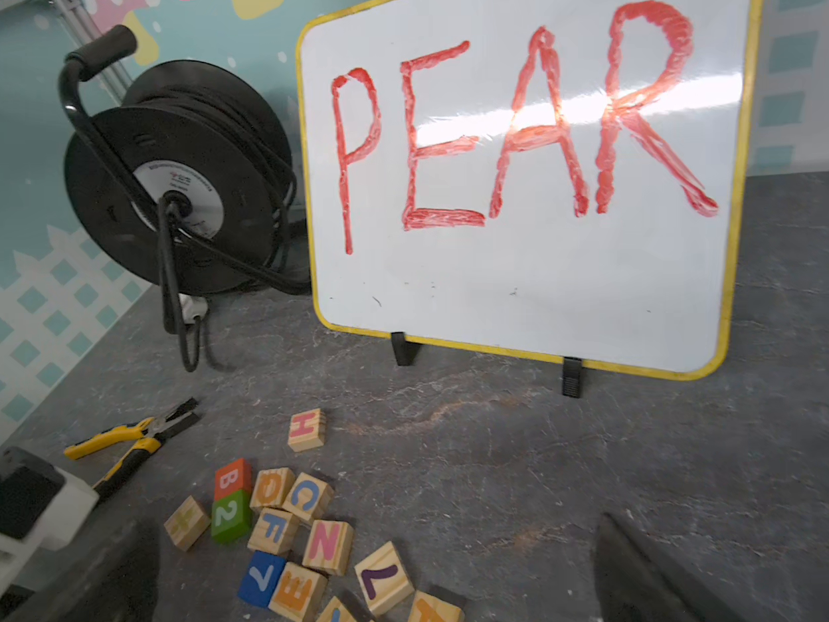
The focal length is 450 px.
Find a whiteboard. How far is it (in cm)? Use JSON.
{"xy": [539, 276], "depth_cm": 34.9}
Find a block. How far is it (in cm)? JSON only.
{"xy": [380, 571], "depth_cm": 30.1}
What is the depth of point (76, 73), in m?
0.42
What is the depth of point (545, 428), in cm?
34.1
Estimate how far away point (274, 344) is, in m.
0.53
